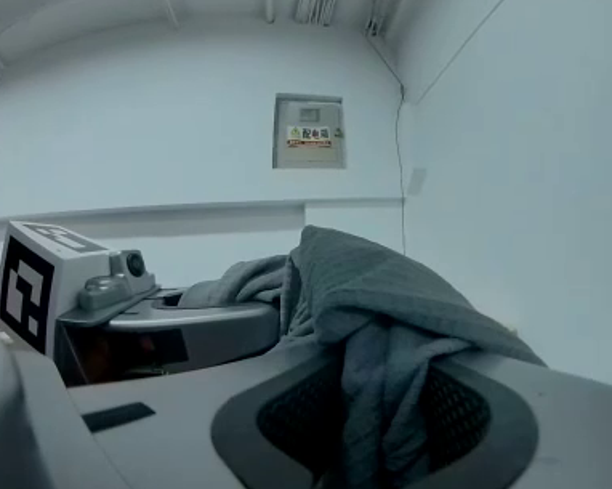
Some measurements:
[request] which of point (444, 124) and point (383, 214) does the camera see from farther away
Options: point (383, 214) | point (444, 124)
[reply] point (383, 214)
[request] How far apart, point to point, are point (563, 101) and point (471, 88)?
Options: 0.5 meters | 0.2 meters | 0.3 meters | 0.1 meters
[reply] 0.5 meters
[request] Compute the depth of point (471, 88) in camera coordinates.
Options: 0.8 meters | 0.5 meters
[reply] 0.8 meters
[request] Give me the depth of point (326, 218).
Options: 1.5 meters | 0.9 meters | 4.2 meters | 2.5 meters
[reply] 1.5 meters
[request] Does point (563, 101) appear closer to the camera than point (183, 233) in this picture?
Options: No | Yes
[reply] Yes
